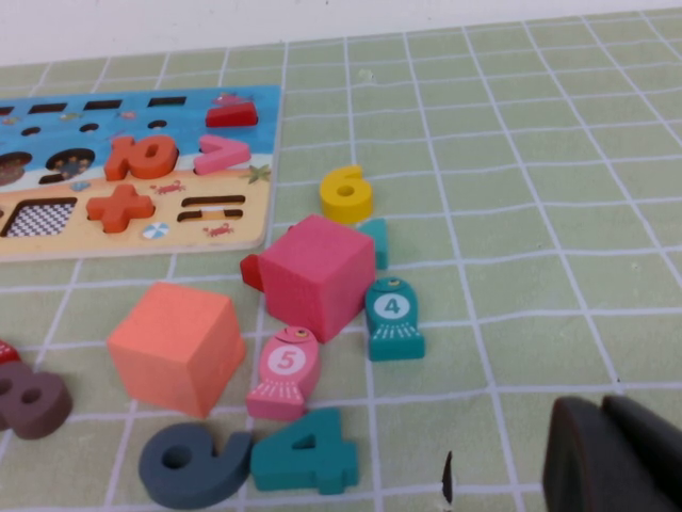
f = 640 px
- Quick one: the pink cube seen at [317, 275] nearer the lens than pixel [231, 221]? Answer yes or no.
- yes
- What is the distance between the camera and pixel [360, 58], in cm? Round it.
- It's about 52 centimetres away.
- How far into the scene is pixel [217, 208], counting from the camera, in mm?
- It's roughly 364 millimetres from the lens.
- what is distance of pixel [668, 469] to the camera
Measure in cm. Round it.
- 9 centimetres.
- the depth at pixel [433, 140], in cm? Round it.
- Maybe 42 centimetres.
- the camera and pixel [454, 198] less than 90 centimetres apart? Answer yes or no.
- yes
